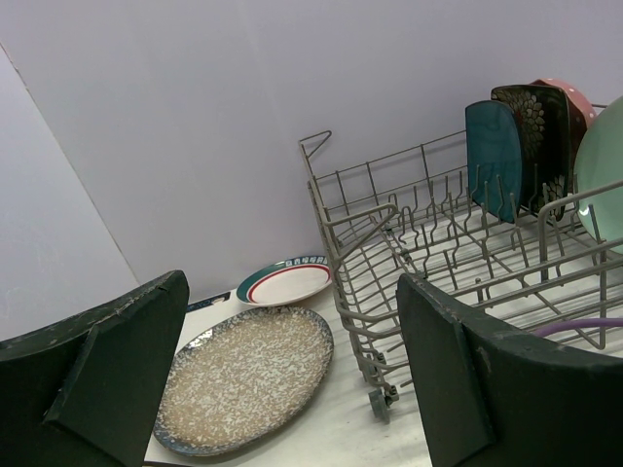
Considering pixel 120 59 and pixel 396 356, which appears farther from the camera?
pixel 120 59

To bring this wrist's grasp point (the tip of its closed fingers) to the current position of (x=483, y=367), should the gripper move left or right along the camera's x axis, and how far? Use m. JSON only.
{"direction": "right", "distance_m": 0.041}

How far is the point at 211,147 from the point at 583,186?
58.8 cm

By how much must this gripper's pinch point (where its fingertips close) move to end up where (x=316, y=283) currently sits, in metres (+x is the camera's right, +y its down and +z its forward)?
(0.029, 0.068, 0.550)

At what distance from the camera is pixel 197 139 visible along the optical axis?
2.257 feet

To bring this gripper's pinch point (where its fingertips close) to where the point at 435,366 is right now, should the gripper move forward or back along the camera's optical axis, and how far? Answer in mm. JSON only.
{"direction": "back", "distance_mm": 45}

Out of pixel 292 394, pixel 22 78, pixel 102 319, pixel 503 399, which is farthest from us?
pixel 22 78

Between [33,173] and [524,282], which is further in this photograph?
[33,173]

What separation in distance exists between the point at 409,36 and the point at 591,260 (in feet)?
1.484

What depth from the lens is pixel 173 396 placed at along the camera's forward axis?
0.548 m

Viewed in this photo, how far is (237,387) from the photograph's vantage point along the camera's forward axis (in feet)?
1.718

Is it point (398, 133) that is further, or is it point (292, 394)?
point (398, 133)

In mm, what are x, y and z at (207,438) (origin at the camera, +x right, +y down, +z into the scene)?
(-116, 243, 458)

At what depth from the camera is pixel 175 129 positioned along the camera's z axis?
2.224 ft

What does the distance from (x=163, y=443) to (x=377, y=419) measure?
260 millimetres

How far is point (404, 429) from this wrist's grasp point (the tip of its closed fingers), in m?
0.326

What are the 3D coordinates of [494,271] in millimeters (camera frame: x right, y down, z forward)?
(272, 50, 544)

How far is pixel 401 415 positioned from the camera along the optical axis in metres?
0.410

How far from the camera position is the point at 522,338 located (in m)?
0.082

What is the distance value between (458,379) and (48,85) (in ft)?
2.530

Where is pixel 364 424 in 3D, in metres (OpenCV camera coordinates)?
(0.066, 0.205, 0.415)

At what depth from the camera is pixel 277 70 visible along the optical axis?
0.657 metres

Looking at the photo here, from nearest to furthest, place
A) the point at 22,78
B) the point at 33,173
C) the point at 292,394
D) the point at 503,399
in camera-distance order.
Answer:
the point at 503,399 < the point at 292,394 < the point at 33,173 < the point at 22,78

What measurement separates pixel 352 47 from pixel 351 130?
0.141 metres

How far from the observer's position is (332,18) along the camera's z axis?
0.633 meters

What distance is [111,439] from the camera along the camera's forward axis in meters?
0.093

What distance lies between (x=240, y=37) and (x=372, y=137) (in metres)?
0.288
